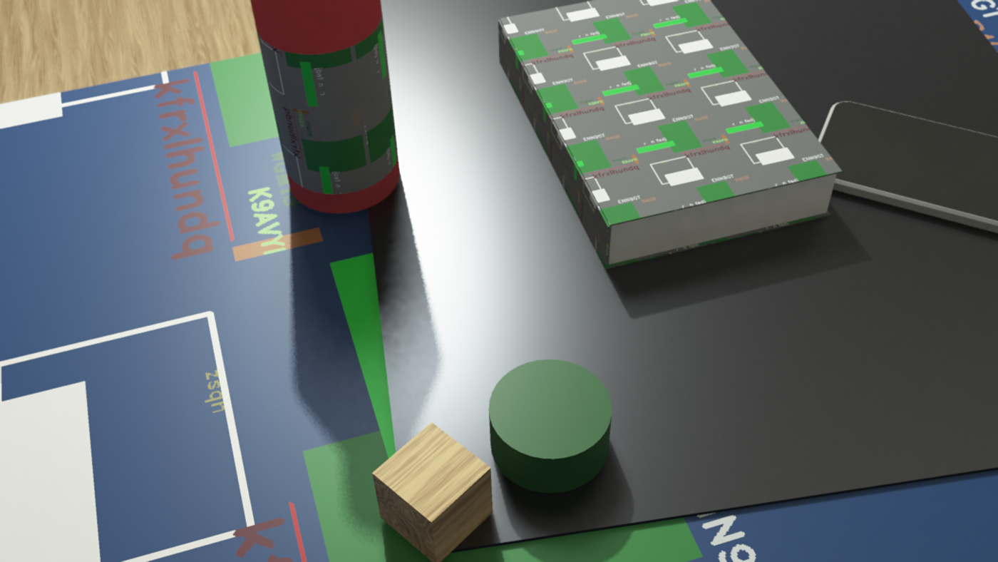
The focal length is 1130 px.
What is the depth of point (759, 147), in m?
0.628
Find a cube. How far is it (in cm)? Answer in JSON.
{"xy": [433, 492], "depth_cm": 47.8}
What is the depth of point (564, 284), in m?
0.606
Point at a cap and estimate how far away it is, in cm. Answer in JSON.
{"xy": [549, 425], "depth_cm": 51.0}
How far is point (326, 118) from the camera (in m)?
0.597
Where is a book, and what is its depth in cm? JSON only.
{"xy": [662, 125], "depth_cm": 64.3}
